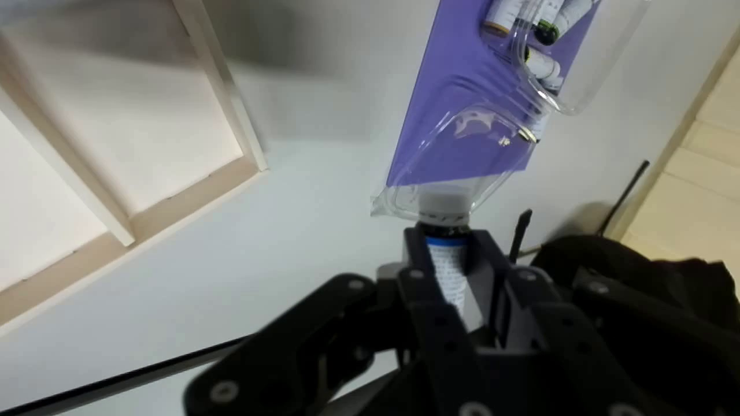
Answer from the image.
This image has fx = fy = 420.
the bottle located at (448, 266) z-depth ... 0.165 meters
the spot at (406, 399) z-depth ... 0.083 meters
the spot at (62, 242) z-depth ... 0.241 meters
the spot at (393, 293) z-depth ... 0.126 meters
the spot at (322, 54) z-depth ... 0.291 meters
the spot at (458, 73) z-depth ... 0.387 meters
